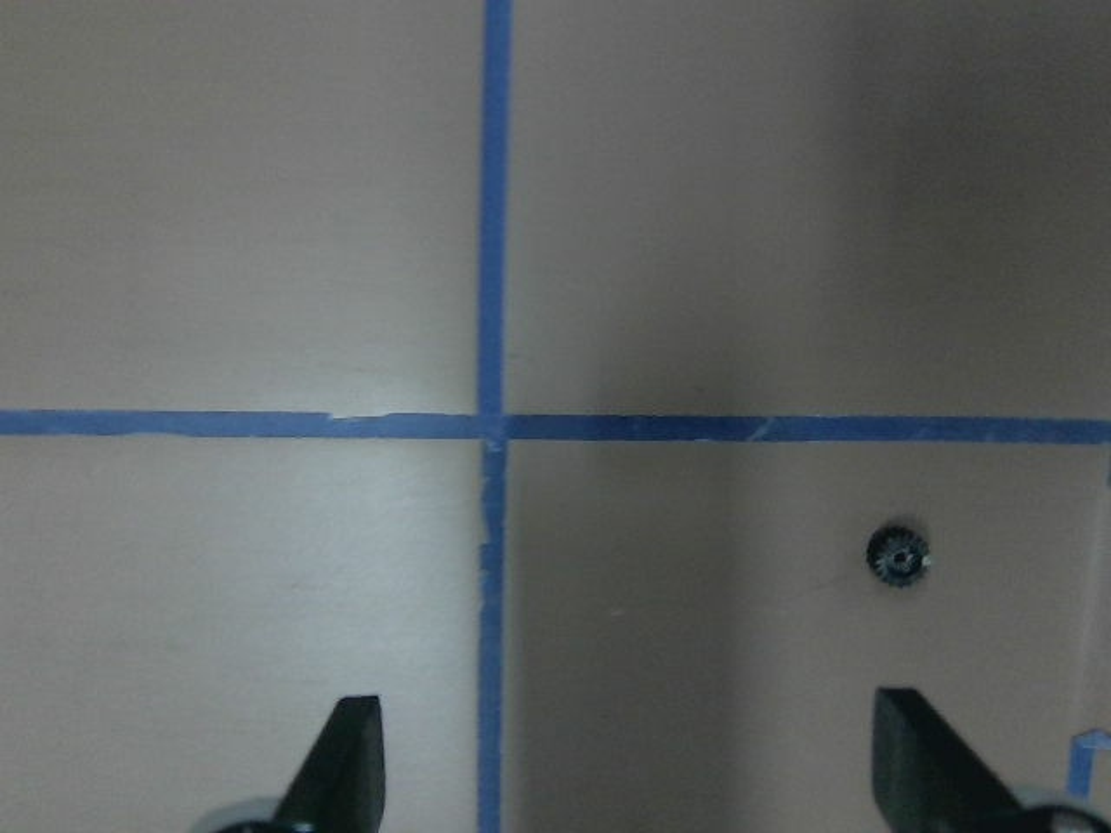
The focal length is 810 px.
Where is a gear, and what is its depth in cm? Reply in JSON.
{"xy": [900, 563], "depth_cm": 32.5}
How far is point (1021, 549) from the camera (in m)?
0.324
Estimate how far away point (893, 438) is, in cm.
31.6
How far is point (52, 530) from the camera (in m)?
0.330
